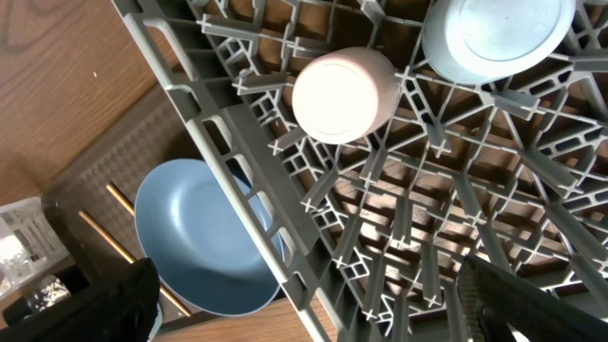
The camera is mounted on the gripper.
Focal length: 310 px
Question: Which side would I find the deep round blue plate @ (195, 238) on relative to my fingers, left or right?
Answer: Left.

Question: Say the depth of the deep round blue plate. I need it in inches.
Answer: 16.5 inches.

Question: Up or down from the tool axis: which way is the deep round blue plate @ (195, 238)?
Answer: Down.

